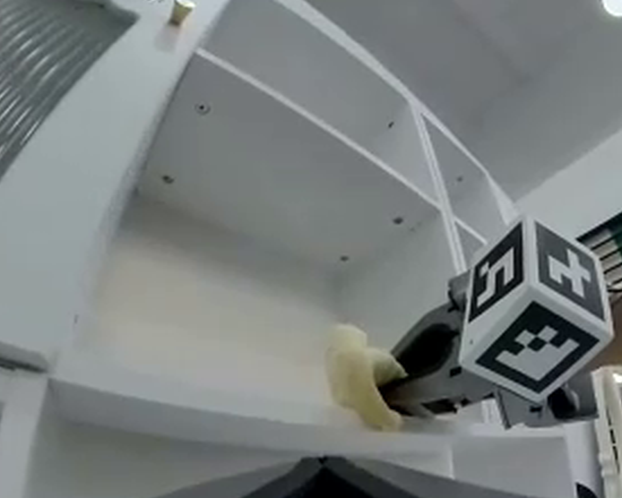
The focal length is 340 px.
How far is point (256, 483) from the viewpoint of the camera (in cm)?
8.4

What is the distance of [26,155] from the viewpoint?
0.158 meters

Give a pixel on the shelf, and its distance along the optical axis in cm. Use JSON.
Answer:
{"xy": [186, 345], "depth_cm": 41.8}

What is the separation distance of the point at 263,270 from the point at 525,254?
0.436m

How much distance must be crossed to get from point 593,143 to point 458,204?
4.835 m

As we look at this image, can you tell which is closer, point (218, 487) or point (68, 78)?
point (218, 487)

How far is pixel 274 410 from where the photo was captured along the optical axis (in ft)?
0.629

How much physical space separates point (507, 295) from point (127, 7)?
38.7 centimetres

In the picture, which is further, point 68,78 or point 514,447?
point 514,447

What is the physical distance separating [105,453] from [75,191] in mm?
310

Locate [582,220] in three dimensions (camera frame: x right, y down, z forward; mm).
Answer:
(3619, -451, 3866)

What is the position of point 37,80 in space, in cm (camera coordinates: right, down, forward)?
(-18.6, -11.9, 18.8)

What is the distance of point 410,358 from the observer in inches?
11.29

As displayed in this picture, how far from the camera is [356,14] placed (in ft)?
10.782

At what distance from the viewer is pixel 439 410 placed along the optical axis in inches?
9.28

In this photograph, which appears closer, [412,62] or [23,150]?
[23,150]

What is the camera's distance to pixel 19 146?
16.0 centimetres

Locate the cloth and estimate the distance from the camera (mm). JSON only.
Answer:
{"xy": [360, 372], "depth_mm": 258}

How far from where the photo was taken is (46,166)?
0.163 m
